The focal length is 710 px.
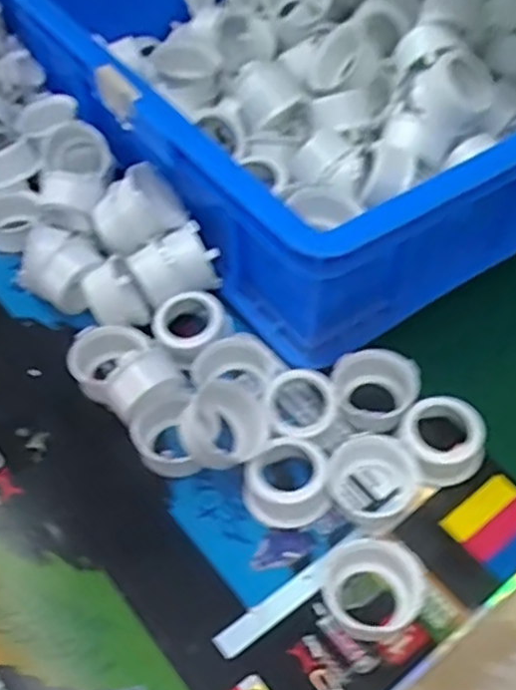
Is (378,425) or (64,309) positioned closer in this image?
(378,425)

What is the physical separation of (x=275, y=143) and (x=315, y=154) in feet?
0.167

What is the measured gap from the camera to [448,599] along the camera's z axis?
15.93 inches

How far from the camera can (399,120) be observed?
522 mm

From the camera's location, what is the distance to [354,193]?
19.32 inches

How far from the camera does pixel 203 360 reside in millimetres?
495

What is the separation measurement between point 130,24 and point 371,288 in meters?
0.387

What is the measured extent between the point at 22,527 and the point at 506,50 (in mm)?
479

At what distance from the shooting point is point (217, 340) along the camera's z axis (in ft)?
1.624

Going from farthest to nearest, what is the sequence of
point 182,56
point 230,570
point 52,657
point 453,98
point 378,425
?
point 182,56 > point 453,98 > point 378,425 > point 230,570 > point 52,657

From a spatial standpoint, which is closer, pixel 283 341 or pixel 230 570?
pixel 230 570

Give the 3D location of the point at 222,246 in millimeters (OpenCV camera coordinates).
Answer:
(-25, -70, 523)

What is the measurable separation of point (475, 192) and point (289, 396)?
0.182m

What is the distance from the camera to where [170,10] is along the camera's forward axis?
727 millimetres

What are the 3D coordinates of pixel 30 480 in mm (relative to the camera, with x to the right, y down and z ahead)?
(-146, 87, 452)

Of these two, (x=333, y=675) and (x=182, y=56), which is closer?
(x=333, y=675)

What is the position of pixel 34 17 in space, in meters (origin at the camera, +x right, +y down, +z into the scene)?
(-0.192, -0.279, 0.638)

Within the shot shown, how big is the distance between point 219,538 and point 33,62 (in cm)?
47.8

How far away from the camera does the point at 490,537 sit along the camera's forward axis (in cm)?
42.6

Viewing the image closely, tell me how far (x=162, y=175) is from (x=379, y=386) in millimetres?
227

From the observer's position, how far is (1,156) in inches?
23.80

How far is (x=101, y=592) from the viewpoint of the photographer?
403 millimetres

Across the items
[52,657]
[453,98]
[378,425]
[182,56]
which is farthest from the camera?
[182,56]
